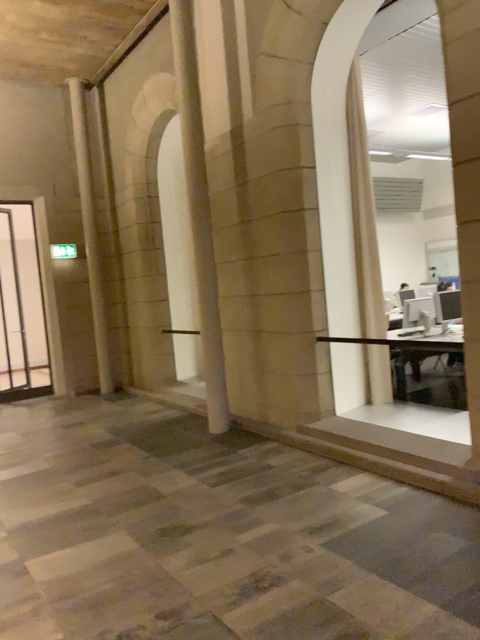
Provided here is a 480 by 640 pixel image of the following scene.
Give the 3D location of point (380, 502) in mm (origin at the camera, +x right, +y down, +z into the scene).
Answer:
(904, 1215, 3416)

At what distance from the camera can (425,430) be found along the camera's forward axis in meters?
4.35

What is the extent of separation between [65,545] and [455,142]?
3.53m

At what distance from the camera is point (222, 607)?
2.43 meters

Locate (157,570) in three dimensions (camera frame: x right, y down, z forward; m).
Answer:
(-0.43, 1.36, 2.81)

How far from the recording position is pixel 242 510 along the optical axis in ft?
11.4

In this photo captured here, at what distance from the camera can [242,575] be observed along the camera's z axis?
269cm

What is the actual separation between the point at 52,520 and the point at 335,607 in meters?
2.06

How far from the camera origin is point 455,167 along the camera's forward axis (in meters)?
3.51

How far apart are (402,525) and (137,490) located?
6.33ft

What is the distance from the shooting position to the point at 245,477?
4074 mm

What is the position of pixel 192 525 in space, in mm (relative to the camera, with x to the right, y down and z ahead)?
(-288, 1316, 3309)

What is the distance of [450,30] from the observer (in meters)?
3.41

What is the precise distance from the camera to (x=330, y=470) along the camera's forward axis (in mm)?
4113

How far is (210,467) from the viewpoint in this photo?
14.3 feet
